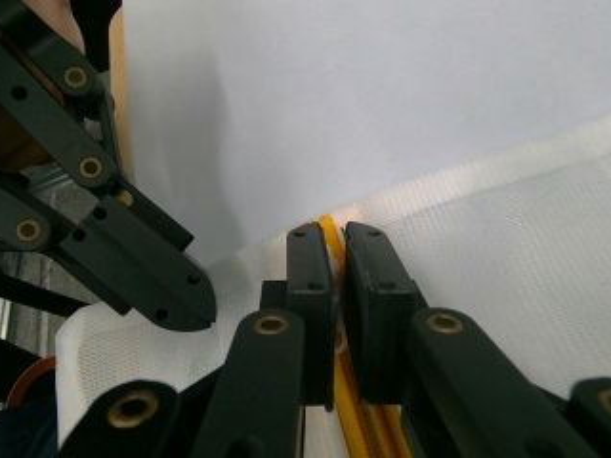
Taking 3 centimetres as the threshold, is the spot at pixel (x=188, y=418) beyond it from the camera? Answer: Yep
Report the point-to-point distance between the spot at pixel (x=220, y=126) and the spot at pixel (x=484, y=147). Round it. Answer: 9 centimetres
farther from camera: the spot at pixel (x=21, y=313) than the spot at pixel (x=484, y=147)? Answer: Yep
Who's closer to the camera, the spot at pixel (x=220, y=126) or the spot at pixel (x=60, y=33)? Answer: The spot at pixel (x=60, y=33)
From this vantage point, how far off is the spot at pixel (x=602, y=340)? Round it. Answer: 9 centimetres
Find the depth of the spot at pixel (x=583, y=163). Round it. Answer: 11 centimetres
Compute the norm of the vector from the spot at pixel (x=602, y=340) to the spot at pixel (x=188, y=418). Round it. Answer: 9 centimetres
